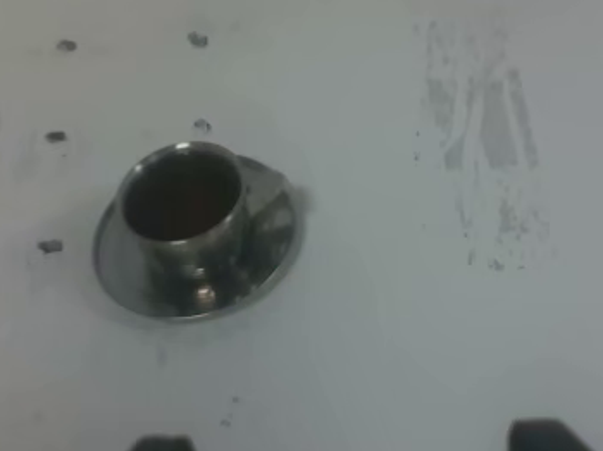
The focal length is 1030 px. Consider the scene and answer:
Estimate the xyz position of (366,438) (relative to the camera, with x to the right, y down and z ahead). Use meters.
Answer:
(0.025, 0.082, 0.400)

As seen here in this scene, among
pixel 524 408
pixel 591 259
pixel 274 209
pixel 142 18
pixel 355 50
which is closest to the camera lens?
pixel 524 408

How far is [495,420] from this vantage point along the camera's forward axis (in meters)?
0.396

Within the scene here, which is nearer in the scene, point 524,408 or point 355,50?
point 524,408

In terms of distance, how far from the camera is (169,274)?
0.445 meters

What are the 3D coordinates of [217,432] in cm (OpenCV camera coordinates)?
(-3.3, 8.2, 41.1)

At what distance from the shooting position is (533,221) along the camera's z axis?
452 millimetres

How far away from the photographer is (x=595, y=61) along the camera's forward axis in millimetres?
507

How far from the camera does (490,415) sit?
0.398 metres

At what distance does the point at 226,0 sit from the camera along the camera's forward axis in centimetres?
58.3

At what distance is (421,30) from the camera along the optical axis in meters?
0.541

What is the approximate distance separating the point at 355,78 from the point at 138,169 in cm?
13.3

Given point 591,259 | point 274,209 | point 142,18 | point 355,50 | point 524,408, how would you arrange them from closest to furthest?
point 524,408 < point 591,259 < point 274,209 < point 355,50 < point 142,18

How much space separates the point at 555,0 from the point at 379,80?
10.3 centimetres

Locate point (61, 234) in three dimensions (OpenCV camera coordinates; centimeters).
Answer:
(-11.4, 0.4, 49.1)

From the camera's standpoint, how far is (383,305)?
437 millimetres

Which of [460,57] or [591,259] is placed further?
[460,57]

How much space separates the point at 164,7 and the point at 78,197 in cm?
14.0

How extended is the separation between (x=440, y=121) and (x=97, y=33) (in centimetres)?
20.8

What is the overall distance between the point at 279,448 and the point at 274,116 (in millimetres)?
182

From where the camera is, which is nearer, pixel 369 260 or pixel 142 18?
pixel 369 260

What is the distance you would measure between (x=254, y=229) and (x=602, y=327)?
0.150 meters

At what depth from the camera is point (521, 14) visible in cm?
53.7
